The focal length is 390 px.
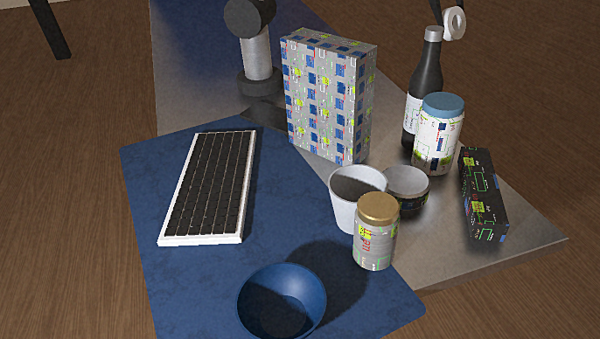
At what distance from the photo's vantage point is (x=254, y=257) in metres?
0.587

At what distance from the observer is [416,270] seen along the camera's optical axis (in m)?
0.552

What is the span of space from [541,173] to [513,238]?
4.293 feet

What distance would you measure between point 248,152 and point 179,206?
18.0cm

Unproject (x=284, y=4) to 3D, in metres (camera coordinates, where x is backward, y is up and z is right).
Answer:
(-1.544, 0.647, -0.061)

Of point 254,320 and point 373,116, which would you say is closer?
point 254,320

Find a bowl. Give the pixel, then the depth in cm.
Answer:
[280, 304], 51.8 cm

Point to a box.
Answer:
[329,93]

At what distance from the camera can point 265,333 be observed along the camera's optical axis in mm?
485

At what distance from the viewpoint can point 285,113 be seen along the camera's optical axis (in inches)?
35.08

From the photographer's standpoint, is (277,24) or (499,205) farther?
(277,24)

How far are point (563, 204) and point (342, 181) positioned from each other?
4.385ft

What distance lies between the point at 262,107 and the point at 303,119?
7.98 inches

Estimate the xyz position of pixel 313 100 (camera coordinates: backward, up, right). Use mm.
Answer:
(-701, 125, 24)

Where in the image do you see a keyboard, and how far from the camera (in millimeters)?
[212,191], 682 millimeters

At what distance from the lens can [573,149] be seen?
1790 mm

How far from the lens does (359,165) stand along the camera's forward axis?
24.19 inches

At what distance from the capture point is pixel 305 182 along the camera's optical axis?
0.714 m

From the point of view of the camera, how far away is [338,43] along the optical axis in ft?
2.113

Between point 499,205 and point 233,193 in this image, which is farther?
point 233,193
